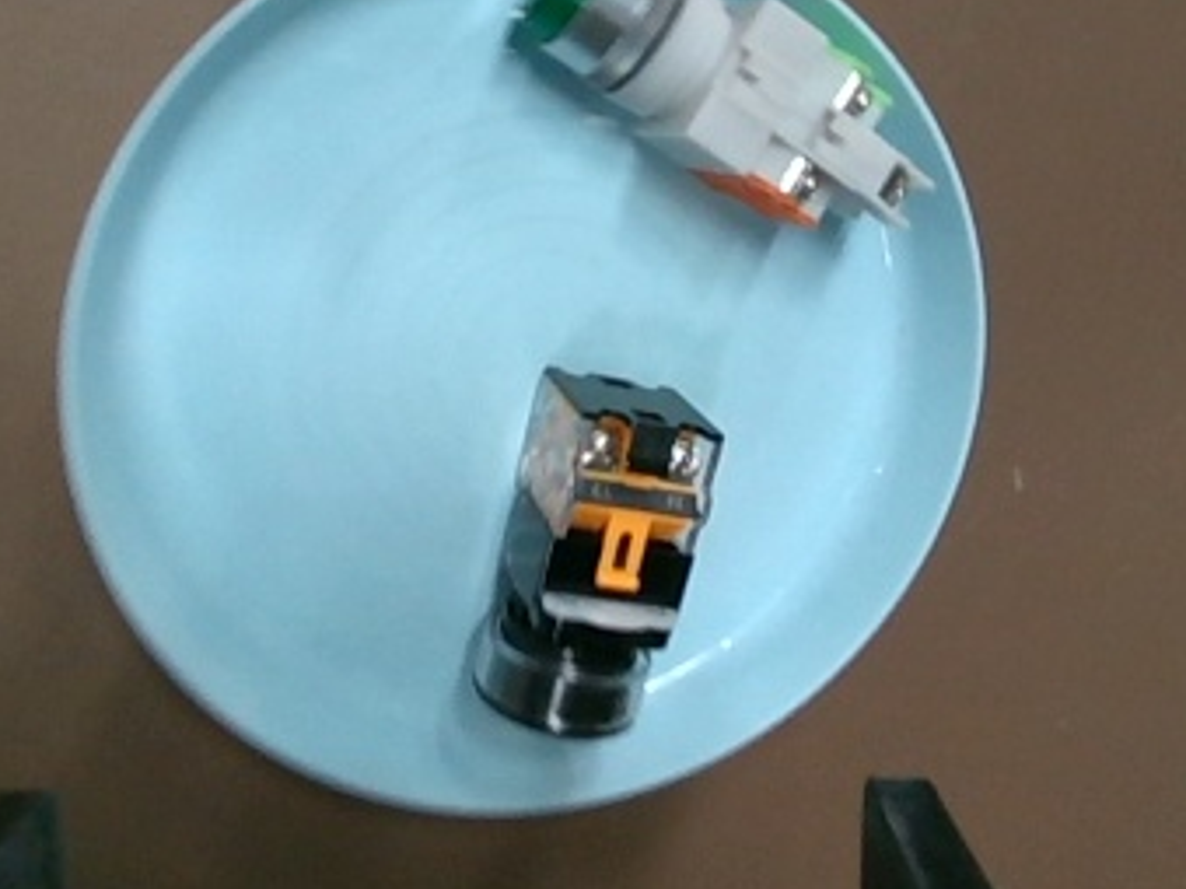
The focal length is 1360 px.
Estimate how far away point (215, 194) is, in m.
0.256
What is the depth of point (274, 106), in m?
0.256
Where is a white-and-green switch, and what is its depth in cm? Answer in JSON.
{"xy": [715, 78], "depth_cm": 24.4}
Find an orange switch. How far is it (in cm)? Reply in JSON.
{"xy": [610, 551], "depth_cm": 25.2}
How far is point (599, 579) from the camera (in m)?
0.252
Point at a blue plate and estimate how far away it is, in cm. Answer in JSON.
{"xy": [302, 358], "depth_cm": 26.7}
